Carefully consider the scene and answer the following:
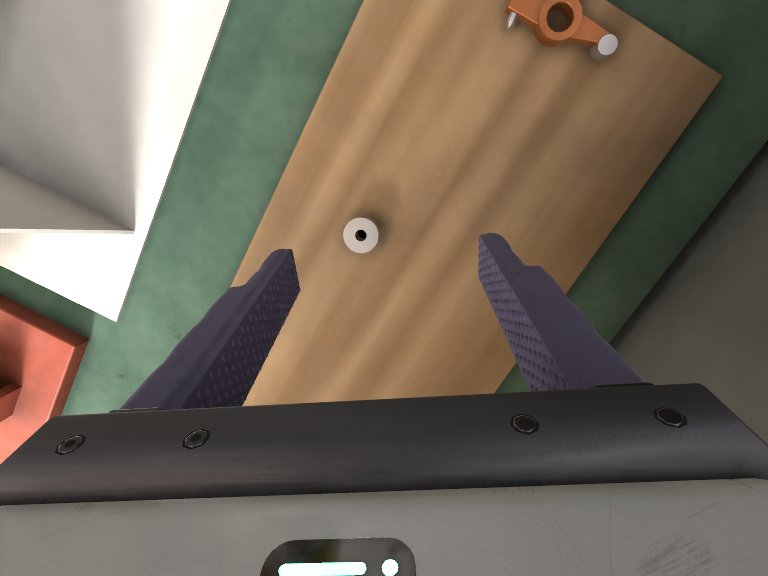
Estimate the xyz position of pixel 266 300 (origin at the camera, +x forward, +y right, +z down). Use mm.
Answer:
(164, -47, 5)

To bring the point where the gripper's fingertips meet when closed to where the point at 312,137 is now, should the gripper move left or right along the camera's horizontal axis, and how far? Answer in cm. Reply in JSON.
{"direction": "left", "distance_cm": 5.5}

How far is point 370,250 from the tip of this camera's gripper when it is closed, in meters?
0.10

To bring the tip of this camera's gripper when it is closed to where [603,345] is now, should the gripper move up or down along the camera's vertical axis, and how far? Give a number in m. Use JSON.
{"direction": "down", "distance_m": 0.028}

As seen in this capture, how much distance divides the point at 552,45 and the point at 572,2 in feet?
0.08

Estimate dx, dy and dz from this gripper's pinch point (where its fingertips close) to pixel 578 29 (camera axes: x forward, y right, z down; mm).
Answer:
(57, 125, -156)

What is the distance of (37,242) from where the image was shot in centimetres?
34.4

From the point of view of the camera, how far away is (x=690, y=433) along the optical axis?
0.07 metres

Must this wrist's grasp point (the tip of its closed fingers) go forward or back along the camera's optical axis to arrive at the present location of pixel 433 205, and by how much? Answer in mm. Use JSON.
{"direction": "forward", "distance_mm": 103}

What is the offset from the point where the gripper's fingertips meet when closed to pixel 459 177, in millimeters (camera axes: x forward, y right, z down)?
(96, 55, -70)

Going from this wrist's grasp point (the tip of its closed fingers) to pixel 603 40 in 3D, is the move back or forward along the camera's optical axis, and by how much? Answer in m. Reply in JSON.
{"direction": "forward", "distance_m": 0.056}

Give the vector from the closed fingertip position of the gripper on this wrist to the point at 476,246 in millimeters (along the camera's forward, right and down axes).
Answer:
(109, 71, -20)

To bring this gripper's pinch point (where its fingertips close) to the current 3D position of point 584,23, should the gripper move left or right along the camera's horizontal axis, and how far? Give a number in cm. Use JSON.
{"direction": "right", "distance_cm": 12.9}

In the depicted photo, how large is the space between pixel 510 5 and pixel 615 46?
0.07 m

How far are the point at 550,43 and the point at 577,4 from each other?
0.081ft

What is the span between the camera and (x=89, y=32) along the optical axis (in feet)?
0.98

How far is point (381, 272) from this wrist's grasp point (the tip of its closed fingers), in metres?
0.12

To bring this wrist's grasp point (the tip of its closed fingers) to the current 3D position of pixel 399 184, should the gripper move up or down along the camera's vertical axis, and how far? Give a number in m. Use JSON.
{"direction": "up", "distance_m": 0.066}

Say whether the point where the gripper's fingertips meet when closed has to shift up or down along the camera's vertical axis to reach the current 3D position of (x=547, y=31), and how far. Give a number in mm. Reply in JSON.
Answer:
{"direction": "up", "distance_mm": 154}

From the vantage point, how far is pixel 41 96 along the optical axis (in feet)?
1.02
